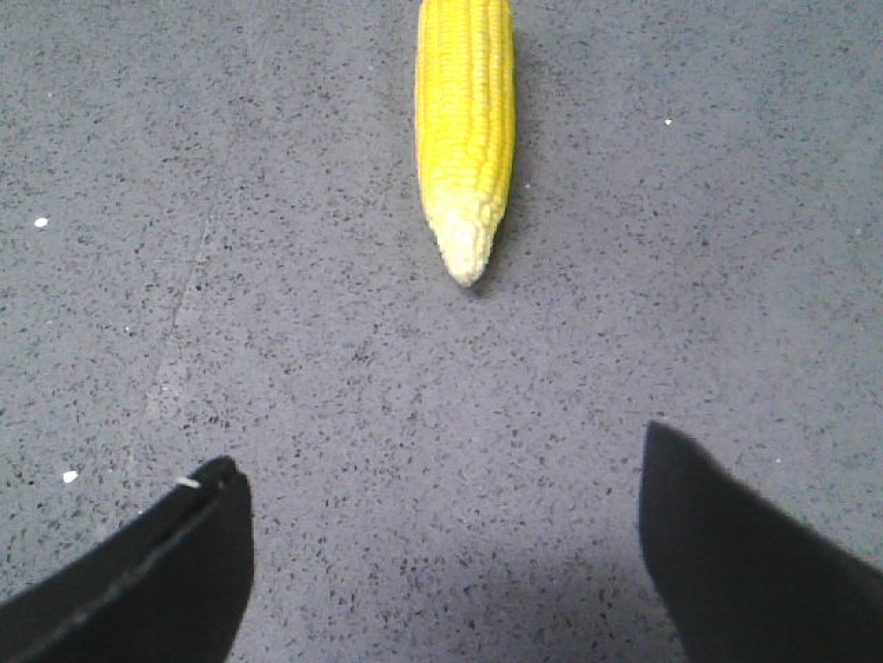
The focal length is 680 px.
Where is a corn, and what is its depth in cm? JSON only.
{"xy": [464, 90], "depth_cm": 31.2}
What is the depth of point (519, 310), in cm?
30.3
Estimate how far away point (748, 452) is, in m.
0.268
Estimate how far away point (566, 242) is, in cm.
32.2
